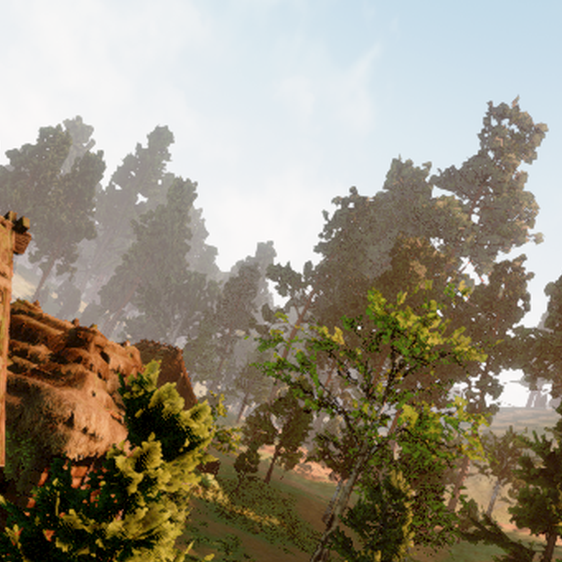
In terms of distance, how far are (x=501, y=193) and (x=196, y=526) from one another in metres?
70.0

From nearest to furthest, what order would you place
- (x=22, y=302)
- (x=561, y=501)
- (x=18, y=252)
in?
(x=18, y=252)
(x=22, y=302)
(x=561, y=501)

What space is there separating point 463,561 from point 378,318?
78.4 feet

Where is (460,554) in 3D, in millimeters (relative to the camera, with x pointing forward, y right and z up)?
(34835, 13177, -20000)

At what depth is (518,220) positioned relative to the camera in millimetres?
74829

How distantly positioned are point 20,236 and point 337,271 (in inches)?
2305

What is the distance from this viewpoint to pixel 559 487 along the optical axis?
2273 centimetres

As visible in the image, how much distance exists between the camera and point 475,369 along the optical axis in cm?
5901

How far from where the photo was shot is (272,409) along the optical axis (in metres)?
39.6

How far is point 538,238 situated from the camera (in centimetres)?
7578

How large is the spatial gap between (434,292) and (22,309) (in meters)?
48.4

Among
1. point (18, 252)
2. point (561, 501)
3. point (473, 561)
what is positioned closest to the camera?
point (18, 252)

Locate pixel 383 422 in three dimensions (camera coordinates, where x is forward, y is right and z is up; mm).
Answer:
(23771, 4860, -6752)

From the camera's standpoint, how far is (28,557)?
479 centimetres

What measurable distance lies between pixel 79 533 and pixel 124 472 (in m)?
0.90

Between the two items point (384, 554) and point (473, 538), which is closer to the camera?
point (384, 554)

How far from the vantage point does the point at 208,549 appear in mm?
21457

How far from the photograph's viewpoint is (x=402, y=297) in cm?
2162

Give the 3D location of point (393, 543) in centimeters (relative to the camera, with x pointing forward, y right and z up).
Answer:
(1682, 392, -914)

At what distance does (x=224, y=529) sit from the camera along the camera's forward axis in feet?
79.7

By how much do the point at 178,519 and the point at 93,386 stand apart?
6.05 meters

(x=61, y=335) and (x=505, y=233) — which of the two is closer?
(x=61, y=335)
